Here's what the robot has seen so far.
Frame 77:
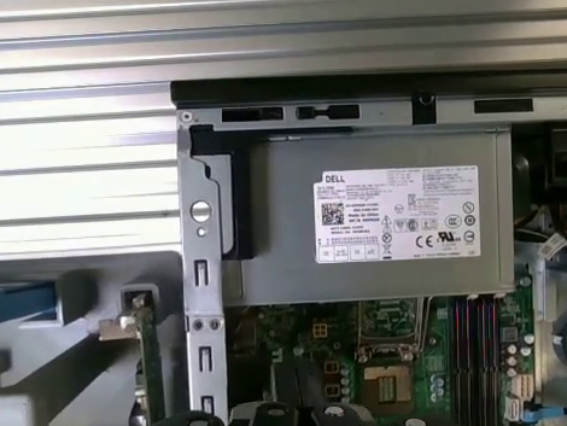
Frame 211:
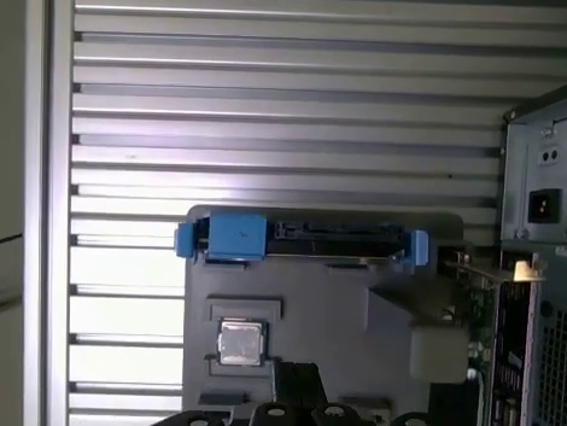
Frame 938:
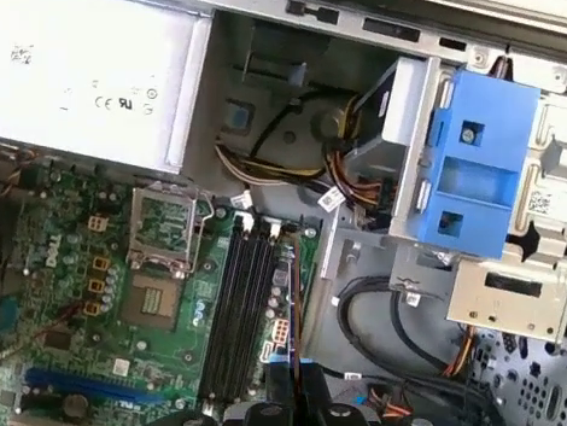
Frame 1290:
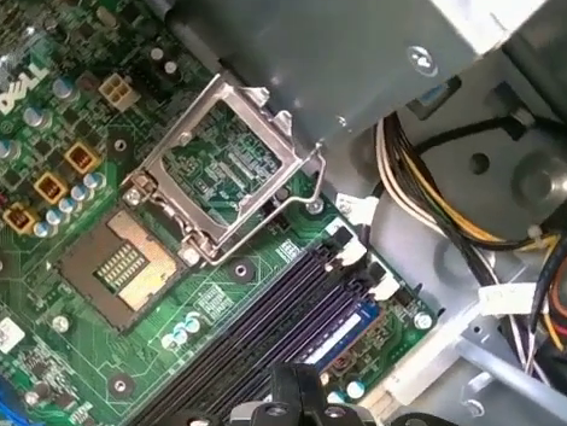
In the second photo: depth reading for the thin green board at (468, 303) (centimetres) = 32.7
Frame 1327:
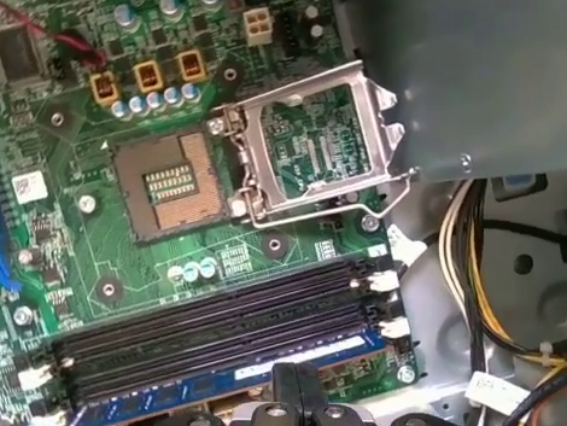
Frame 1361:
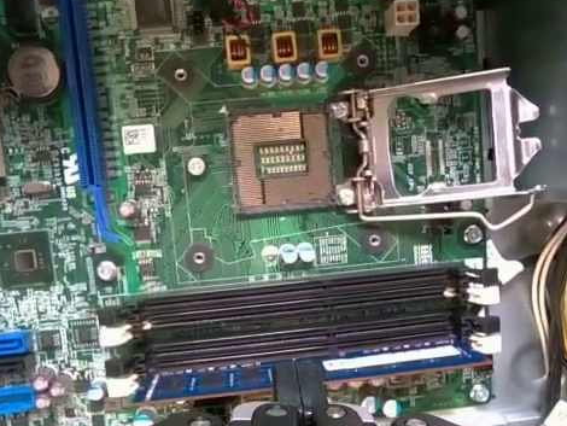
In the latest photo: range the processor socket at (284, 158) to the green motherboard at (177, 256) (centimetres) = 6.0
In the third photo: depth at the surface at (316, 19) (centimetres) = 22.7
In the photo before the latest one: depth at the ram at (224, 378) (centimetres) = 19.2
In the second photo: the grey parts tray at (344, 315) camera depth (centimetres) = 37.1
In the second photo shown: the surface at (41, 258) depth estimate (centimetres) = 36.5
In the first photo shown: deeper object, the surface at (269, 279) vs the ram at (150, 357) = ram at (150, 357)
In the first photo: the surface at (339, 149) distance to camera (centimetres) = 22.5
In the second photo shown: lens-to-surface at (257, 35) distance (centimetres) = 38.0
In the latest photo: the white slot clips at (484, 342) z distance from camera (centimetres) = 19.5
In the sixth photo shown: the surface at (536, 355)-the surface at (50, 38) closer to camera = surface at (50, 38)
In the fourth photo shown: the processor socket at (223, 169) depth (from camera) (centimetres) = 20.8
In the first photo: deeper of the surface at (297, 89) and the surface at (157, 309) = surface at (157, 309)
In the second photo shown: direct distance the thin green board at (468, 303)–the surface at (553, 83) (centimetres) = 19.6
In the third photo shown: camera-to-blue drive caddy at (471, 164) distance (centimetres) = 23.1
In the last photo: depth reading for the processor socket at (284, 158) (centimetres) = 20.0
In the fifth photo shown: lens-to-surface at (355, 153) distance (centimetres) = 21.1
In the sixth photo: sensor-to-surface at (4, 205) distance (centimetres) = 19.0
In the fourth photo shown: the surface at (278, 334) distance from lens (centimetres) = 20.5
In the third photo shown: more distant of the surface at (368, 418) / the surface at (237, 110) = surface at (237, 110)
